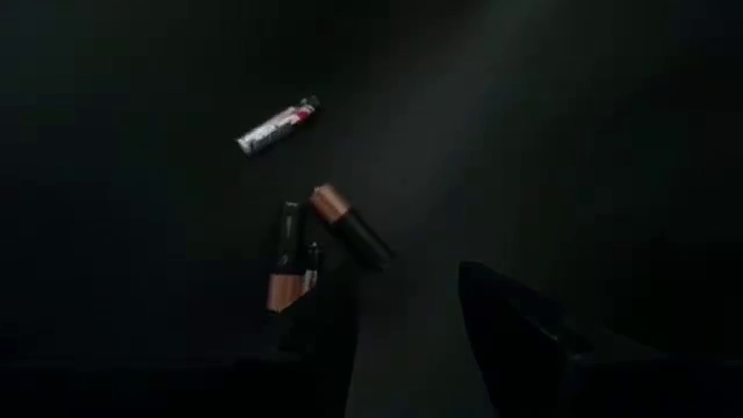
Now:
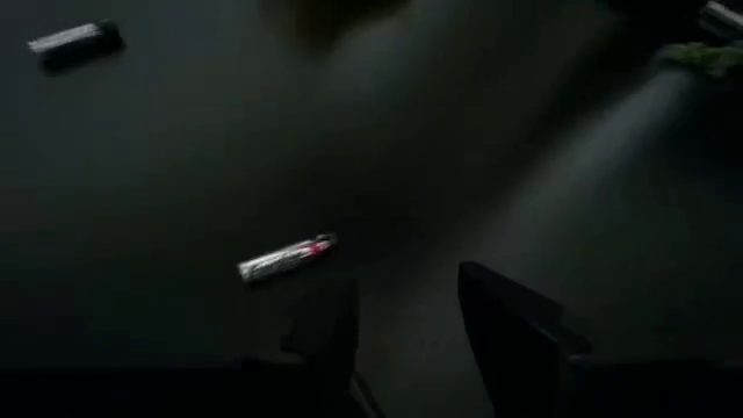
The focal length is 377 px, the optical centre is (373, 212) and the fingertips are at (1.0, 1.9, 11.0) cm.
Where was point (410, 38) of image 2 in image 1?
out of view
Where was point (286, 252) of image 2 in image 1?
[278, 121]
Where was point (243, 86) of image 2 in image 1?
out of view
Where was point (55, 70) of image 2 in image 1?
out of view
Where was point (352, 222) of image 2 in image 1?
[332, 79]
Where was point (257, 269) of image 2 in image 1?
[255, 143]
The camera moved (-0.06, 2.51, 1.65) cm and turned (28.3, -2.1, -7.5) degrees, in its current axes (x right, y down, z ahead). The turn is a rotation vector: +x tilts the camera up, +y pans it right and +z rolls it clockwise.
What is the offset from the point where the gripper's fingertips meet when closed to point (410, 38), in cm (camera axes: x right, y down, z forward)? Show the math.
Match in image 1: out of view, so can't triangulate
Estimated depth: about 29.0 cm
Right of the camera = (x - centre x) * depth / focal length = (410 - 373) * 29.0 / 377 = 2.8 cm
Down from the camera = (y - centre y) * depth / focal length = (38 - 212) * 29.0 / 377 = -13.4 cm
Offset = (right, down, depth) - fingertips = (2.8, -13.4, 29.0) - (1.0, 1.9, 11.0) = (1.8, -15.3, 18.0) cm
Between the fingers? no
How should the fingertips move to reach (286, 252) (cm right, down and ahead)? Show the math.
Match in image 1: (278, 121)
Lens distortion: small
Corrected for the turn = (278, 121) rotated by (-28.3, 2.1, 7.5) degrees = (293, 300)
Disparity in y = 300 - 252 = 48 px
Pixels from centre = 300 - 212 = 88 px
Depth = (focal length * move down - pixels from centre * move ahead) / disparity = (377 * 2.51 - 88 * 1.65) / 48 = (946.27 - 145.2) / 48 = 801.07 / 48 = 16.7 cm
Right of the camera = (x - centre x) * depth / focal length = (286 - 373) * 16.7 / 377 = -3.9 cm
Down from the camera = (y - centre y) * depth / focal length = (252 - 212) * 16.7 / 377 = 1.8 cm
Offset = (right, down, depth) - fingertips = (-3.9, 1.8, 16.7) - (1.0, 1.9, 11.0) = (-4.9, -0.1, 5.7) cm
Between the fingers? no
